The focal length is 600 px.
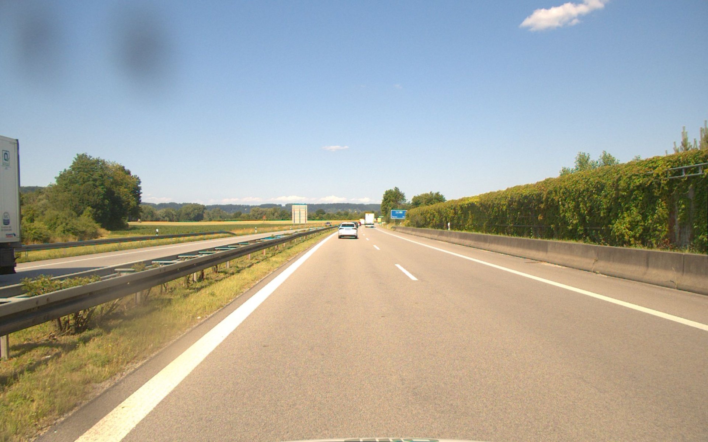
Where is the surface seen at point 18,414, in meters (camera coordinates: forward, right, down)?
(4.83, -2.77, 1.53)

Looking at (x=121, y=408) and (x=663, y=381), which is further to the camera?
(x=663, y=381)

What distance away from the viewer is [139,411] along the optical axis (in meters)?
4.99

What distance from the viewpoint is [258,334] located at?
8397 mm

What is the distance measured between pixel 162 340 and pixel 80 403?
2.42 meters

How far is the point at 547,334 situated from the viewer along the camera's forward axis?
27.7 ft

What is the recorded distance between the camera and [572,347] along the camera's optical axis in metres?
7.51

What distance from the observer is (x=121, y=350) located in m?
7.27

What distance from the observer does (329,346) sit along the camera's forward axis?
7568mm

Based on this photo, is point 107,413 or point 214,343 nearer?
point 107,413

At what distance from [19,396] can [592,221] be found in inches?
896

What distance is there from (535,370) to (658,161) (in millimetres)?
15361

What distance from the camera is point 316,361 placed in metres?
6.80

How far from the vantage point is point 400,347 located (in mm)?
7523

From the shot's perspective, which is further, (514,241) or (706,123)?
(514,241)

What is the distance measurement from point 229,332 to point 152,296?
2.52 meters

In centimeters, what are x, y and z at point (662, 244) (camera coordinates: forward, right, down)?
(1948, 991, 84)

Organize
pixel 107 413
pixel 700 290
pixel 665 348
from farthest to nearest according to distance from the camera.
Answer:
pixel 700 290 → pixel 665 348 → pixel 107 413

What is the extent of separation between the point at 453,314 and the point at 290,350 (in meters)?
3.77

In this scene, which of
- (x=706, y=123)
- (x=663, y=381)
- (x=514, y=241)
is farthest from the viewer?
(x=514, y=241)

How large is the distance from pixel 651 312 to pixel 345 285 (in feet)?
22.6

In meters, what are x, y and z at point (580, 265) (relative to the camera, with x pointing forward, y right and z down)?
(20.85, 7.75, 1.61)

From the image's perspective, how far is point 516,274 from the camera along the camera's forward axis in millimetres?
18268
